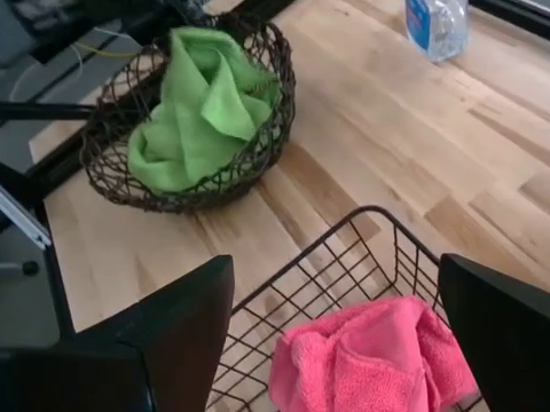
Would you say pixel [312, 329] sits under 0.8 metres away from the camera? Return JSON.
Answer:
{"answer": true}
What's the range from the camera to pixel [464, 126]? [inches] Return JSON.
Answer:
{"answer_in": 17.0}
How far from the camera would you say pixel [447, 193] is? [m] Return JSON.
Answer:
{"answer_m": 0.405}
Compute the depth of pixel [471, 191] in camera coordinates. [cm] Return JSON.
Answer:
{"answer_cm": 39.5}
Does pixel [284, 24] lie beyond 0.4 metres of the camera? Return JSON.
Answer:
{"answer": true}
